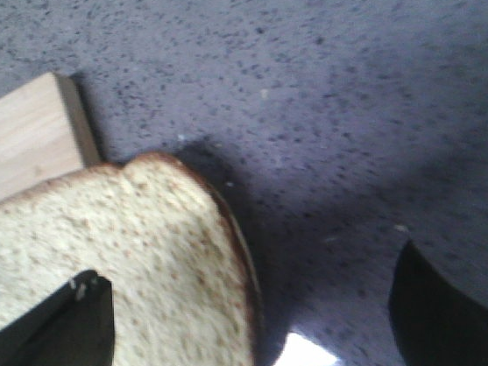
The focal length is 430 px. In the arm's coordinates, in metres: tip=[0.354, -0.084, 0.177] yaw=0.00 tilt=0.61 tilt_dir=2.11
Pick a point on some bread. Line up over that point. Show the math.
Bread: pixel (144, 222)
Where the gripper would land: (300, 279)
Offset right in the image ~ -0.051 m
Offset up in the image ~ 0.024 m
Image right, in the arm's axes = (cos(yaw), sin(yaw)) = (cos(0.00), sin(0.00)) = (1.000, 0.000)
Image up, in the arm's axes = (-sin(yaw), cos(yaw)) = (0.000, 1.000)
Move = offset right * image right + offset up * image up = -0.051 * (1.000, 0.000) + 0.024 * (0.000, 1.000) = (-0.051, 0.024) m
Goal = tip + move = (0.354, -0.084) + (-0.051, 0.024) = (0.303, -0.060) m
Distance to move = sqrt((-0.051)**2 + 0.024**2) = 0.056 m
Already lined up (within 0.02 m)? 0.056 >= 0.02, so no
